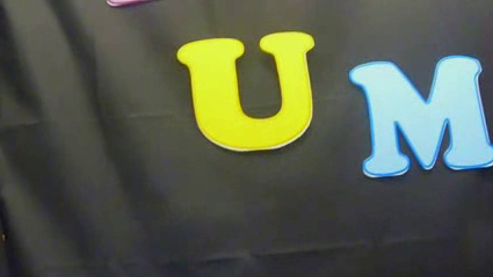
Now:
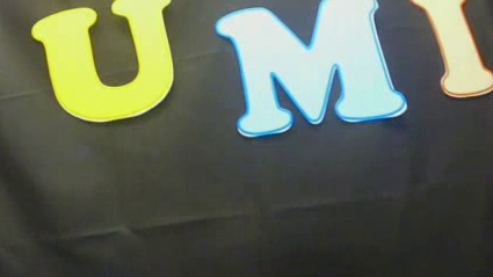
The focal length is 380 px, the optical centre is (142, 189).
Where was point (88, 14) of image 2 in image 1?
[236, 46]
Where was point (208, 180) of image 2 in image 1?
[334, 213]
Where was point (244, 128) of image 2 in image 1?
[368, 168]
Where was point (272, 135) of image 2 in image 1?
[390, 176]
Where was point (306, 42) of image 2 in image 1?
[425, 97]
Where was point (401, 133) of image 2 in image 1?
[490, 181]
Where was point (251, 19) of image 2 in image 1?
[380, 71]
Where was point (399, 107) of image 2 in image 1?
[492, 159]
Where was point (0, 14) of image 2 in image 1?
[142, 31]
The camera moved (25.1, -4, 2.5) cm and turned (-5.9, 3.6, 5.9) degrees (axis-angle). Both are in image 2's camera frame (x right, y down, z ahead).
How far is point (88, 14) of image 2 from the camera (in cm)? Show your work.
Same point in image 1: (236, 46)
Lens distortion: too large to triangulate
Depth ≈ 78.7 cm
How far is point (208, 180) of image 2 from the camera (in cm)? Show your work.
Same point in image 1: (334, 213)
Lens distortion: too large to triangulate
Depth ≈ 79.9 cm
